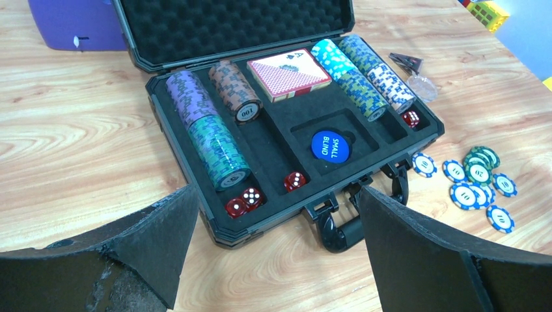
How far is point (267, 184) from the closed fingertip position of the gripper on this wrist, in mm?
129

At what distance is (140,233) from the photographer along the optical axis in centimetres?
8.6

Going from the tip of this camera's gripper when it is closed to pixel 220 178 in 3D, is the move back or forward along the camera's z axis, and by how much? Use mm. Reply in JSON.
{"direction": "forward", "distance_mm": 109}

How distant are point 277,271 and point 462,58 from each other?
590mm

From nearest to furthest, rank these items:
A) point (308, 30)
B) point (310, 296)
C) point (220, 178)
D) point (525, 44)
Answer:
point (220, 178) → point (310, 296) → point (308, 30) → point (525, 44)

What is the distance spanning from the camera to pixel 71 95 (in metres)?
0.339

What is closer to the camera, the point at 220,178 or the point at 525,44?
the point at 220,178

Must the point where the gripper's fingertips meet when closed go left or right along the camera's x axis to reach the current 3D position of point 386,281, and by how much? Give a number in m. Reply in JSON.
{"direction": "right", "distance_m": 0.044}

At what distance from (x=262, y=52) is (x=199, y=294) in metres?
0.303

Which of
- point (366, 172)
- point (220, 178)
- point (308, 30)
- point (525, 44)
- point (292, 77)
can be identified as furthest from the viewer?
point (525, 44)

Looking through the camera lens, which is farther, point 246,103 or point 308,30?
point 308,30

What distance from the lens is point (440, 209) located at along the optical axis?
14.65 inches

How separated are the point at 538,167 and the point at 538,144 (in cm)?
5.9

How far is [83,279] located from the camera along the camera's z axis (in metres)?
0.061

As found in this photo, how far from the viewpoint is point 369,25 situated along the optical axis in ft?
1.878

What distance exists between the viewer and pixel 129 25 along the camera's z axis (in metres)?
0.306

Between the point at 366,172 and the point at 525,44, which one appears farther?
the point at 525,44

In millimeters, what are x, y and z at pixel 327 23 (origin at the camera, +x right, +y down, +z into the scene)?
(74, -215, 444)

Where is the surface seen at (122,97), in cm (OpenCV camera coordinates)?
(-20.2, -7.7, 35.4)

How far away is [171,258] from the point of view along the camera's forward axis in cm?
11.1

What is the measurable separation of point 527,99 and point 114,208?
29.17 inches

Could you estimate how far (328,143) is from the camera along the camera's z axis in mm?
340

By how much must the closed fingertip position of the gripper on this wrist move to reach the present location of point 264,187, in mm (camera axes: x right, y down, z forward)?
(-15, 11, 125)

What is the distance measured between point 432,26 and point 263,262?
64.4 centimetres

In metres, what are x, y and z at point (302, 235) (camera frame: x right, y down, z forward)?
(0.024, 0.086, 0.313)

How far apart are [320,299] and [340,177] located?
0.412 feet

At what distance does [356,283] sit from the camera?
29.8 centimetres
